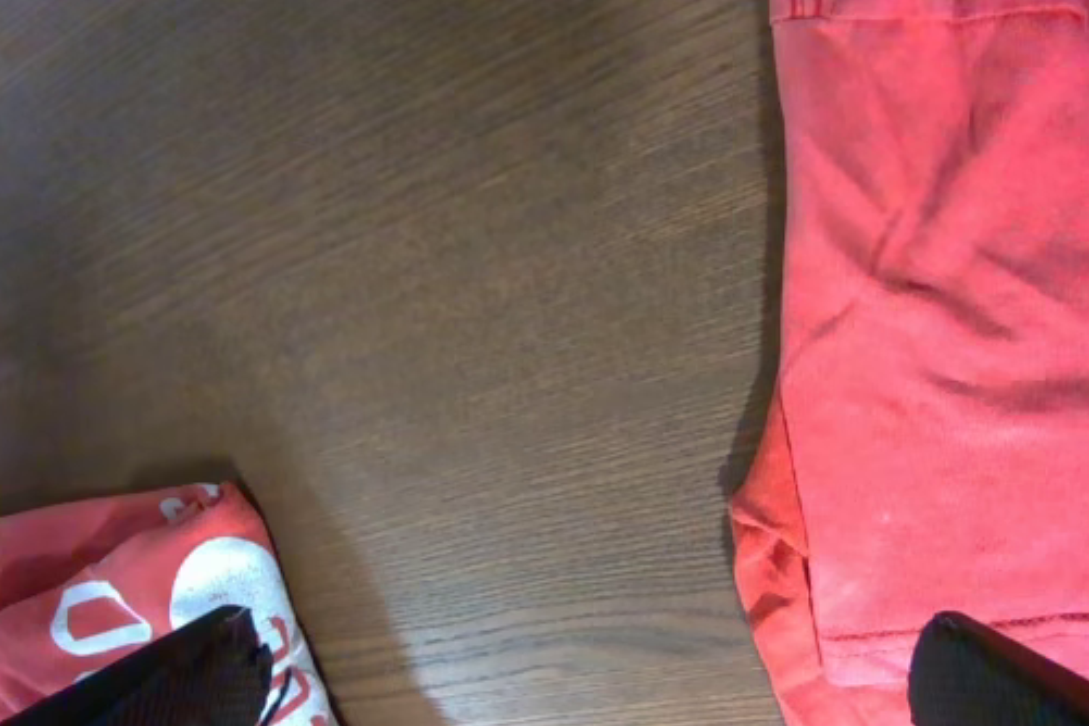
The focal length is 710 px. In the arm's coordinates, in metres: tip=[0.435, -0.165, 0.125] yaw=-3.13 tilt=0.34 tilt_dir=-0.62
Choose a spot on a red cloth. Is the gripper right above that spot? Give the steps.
Red cloth: pixel (1020, 468)
Going straight down, the gripper lands at: (706, 405)
Offset right in the image ≈ 0.087 m
Offset up in the image ≈ -0.009 m
Image right, in the arm's axes = (cos(yaw), sin(yaw)) = (cos(-3.13), sin(-3.13)) = (-1.000, -0.012)
Image up, in the arm's axes = (-sin(yaw), cos(yaw)) = (0.012, -1.000)
Move = offset right · image right + offset up · image up = 0.087 · (-1.000, -0.012) + (-0.009) · (0.012, -1.000) = (-0.087, 0.008) m
Target = tip + move = (0.435, -0.165) + (-0.087, 0.008) = (0.348, -0.157) m
Distance to move = √((-0.087)² + 0.008²) = 0.087 m
Lined up (within 0.02 m)? 0.087 ≥ 0.02, so no
